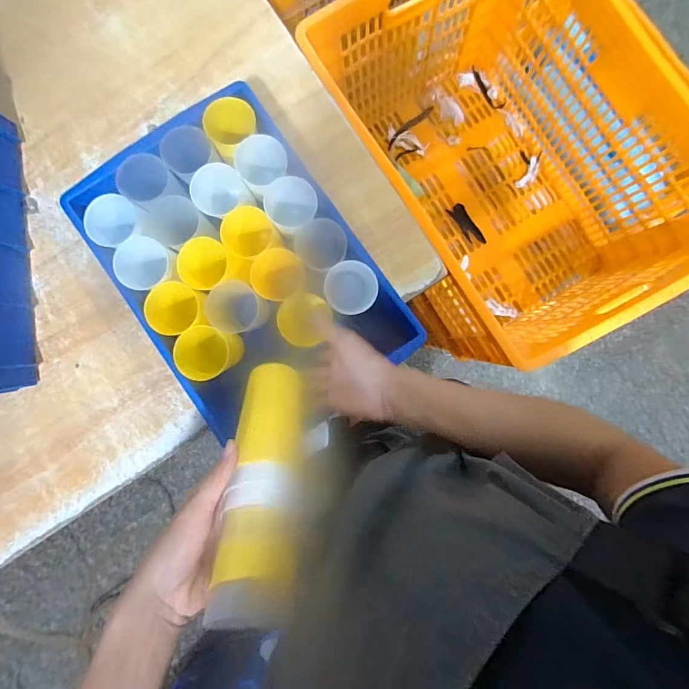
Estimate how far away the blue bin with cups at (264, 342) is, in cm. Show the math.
Edge pixels: (220, 90), (399, 361)
Real size ≈ 43.4 cm
Size in pixels = √((399 − 220)² + (361 − 90)²) = 325 px
Focal length ≈ 400 px
Distance from the camera = focal length × real size ÷ size in pixels = 400 × 43.4 ÷ 325 = 53.4 cm
